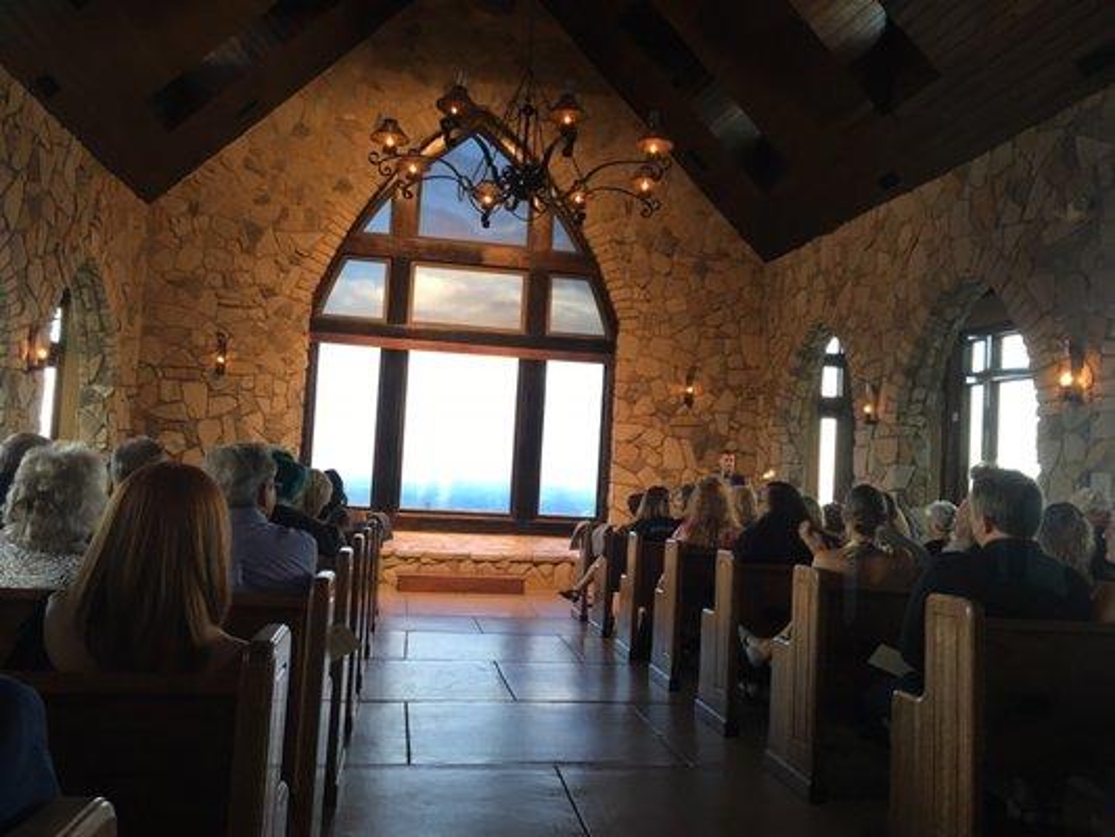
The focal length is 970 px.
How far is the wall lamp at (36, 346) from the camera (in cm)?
653.5
